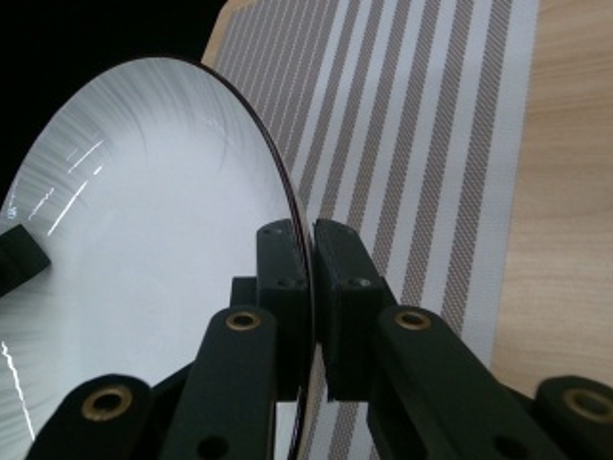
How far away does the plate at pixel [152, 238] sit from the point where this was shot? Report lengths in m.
The distance between the lens and the plate at pixel [152, 238] is 0.172 meters.

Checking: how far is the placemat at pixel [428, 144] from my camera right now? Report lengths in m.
The z-distance from the camera to the placemat at pixel [428, 144] is 0.259 meters.

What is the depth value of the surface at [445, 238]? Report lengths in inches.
Looking through the camera, the surface at [445, 238] is about 9.2 inches away.

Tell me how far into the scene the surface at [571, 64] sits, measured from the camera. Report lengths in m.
In camera coordinates, the surface at [571, 64] has a depth of 0.229 meters.

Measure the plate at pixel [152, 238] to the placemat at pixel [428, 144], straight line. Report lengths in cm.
As the crow flies, the plate at pixel [152, 238] to the placemat at pixel [428, 144] is 17.3 centimeters.

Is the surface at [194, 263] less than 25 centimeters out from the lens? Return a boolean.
true

